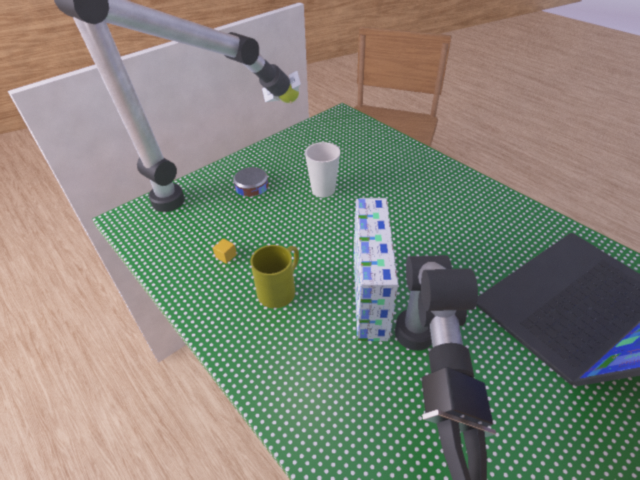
3D dist the block seen at (x=224, y=251) to the mug seen at (x=275, y=284)	0.18 m
range the point at (x=421, y=120) to the cup seen at (x=323, y=170)	1.35 m
depth margin the point at (x=58, y=223) over the block seen at (x=224, y=251)	1.49 m
